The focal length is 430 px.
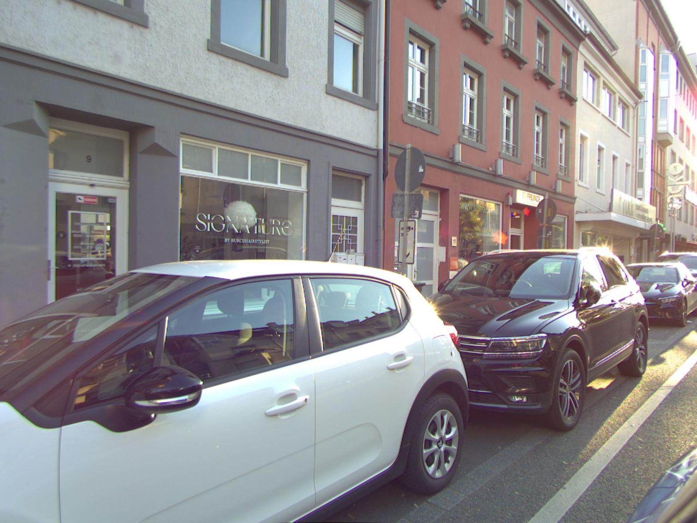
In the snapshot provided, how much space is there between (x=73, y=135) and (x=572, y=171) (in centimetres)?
1702

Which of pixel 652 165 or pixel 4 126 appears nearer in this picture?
pixel 4 126

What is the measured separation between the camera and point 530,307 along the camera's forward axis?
4082 mm

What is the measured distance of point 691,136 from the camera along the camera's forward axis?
38.3 meters

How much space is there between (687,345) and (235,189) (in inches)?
370

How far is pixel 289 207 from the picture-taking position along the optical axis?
325 inches

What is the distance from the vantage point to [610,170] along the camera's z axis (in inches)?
819

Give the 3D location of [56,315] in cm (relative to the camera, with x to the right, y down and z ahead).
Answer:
(-174, 31, 252)

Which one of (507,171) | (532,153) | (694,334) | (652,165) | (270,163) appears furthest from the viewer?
(652,165)

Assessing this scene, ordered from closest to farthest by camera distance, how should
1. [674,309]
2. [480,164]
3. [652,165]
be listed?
[674,309] → [480,164] → [652,165]

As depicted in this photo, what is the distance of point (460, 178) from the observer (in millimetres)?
11228

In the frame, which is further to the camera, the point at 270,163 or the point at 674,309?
the point at 674,309

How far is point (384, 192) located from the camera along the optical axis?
8.96 m

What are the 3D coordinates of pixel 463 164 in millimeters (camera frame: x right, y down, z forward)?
(2937, -2409, 11227)

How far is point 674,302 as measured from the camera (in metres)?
10.2

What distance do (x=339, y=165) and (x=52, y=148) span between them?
181 inches

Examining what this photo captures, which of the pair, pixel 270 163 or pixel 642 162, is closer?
pixel 270 163

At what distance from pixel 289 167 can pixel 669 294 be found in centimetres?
903

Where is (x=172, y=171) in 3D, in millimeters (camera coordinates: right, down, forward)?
(-2462, -1205, 5926)

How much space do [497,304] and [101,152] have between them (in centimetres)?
536

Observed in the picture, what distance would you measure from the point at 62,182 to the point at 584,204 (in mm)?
18495

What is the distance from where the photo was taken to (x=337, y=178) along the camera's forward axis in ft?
32.2

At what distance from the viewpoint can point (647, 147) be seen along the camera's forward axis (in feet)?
80.3
